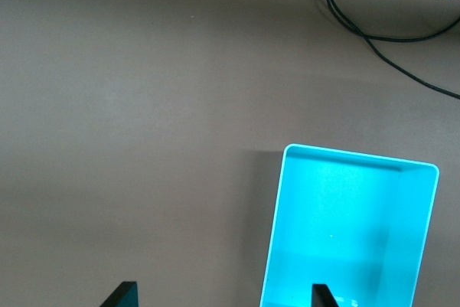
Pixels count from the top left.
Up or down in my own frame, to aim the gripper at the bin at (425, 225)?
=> down
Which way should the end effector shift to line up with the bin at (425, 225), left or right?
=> right
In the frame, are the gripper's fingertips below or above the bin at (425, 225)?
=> below
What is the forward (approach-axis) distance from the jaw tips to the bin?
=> approx. 28.8 centimeters
